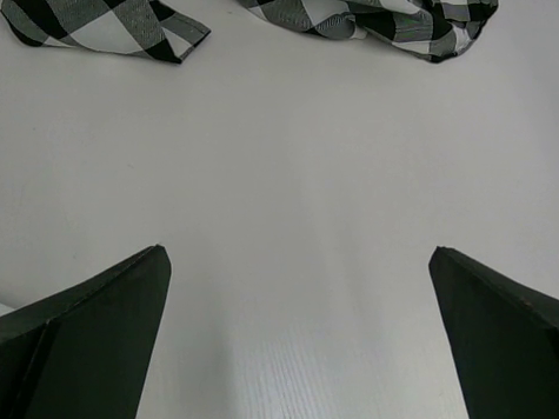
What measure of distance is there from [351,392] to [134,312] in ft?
0.862

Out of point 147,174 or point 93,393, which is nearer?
point 93,393

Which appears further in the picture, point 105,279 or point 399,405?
point 399,405

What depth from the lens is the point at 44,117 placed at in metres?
0.373

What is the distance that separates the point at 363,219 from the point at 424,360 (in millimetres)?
126

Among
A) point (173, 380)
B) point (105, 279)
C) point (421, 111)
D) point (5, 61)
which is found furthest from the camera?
point (421, 111)

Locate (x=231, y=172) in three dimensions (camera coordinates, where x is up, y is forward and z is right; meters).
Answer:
(0.031, 0.388, -0.040)

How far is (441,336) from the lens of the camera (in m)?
0.373

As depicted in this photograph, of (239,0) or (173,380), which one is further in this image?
(239,0)

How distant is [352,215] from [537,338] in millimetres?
315

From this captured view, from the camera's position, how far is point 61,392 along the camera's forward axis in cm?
8.7

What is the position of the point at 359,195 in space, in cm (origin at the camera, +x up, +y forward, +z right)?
(1.2, 40.5, 7.1)

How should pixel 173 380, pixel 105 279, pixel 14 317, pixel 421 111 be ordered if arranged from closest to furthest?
1. pixel 14 317
2. pixel 105 279
3. pixel 173 380
4. pixel 421 111

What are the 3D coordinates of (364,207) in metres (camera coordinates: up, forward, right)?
(0.002, 0.402, 0.075)

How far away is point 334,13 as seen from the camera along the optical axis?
0.438m

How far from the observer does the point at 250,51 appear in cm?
43.9

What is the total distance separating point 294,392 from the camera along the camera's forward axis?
13.17 inches

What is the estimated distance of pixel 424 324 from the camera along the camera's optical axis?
37.4 cm

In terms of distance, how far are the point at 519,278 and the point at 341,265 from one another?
17.3cm

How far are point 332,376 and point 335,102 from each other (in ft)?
0.808

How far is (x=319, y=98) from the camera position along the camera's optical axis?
0.435m

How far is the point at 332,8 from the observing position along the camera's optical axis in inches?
17.09

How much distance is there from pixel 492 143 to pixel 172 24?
13.25 inches
